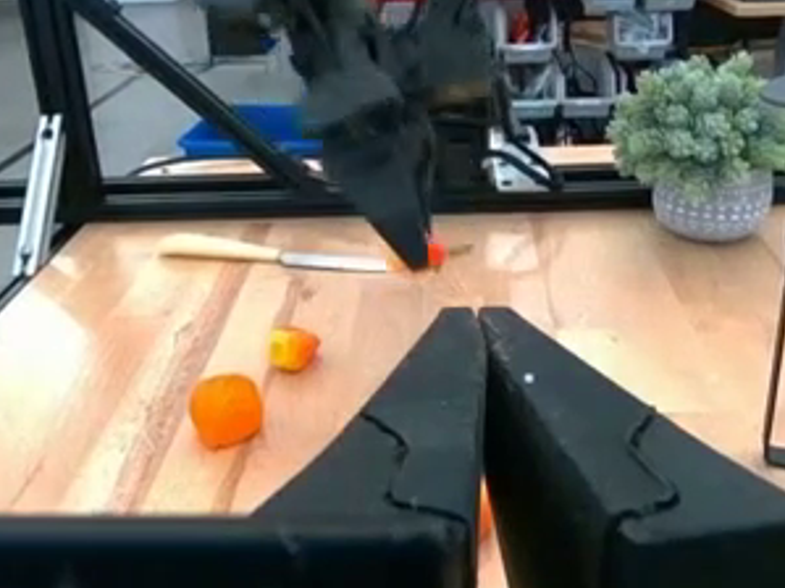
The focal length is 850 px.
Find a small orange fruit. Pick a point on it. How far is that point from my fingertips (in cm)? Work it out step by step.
Where the fingertips would meet: pixel (472, 339), depth ~ 10.9 cm
Small orange fruit: pixel (224, 402), depth ~ 48.2 cm
Forward = object depth - fingertip depth = 48.2 - 10.9 = 37.3 cm
Right of the fingertips ~ -10.5 cm
Down from the fingertips ~ 10.0 cm
Distance = sqrt(forward**2 + right**2 + down**2) = sqrt(37.3**2 + (-10.5)**2 + 10.0**2) = 40.0 cm
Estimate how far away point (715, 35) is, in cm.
236.2
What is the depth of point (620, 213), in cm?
76.5
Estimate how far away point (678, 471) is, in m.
0.06
